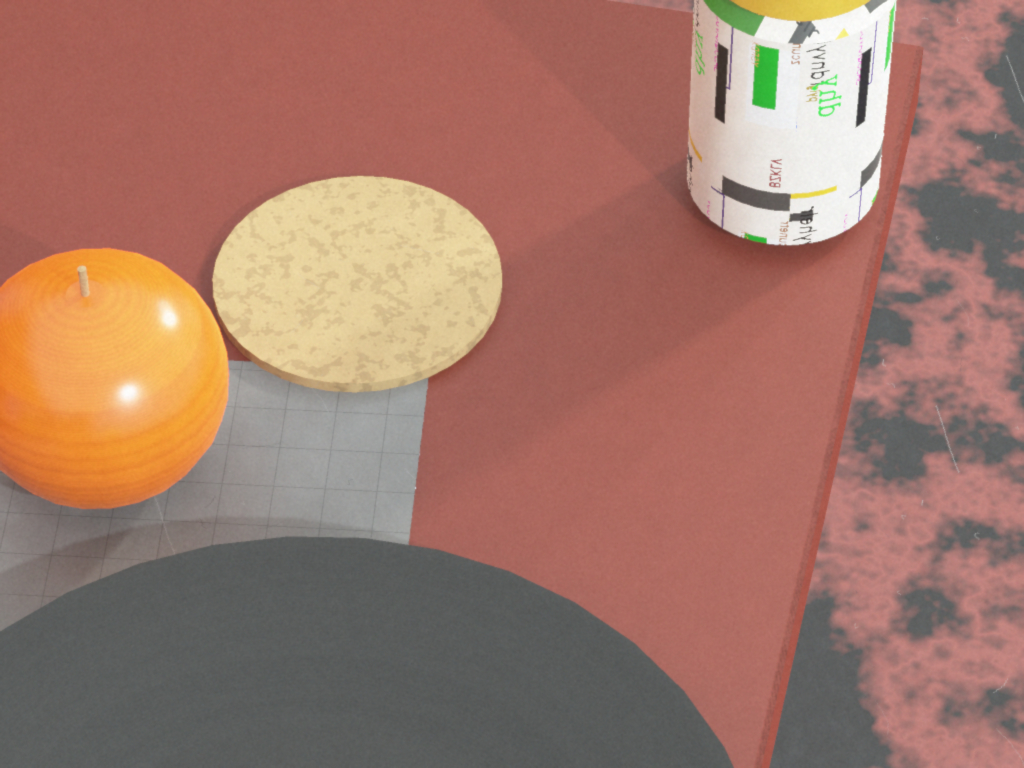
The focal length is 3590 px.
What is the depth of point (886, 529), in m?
1.947
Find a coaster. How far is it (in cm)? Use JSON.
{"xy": [357, 284], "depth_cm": 112.2}
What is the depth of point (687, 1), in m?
2.239
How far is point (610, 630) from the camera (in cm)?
100.3
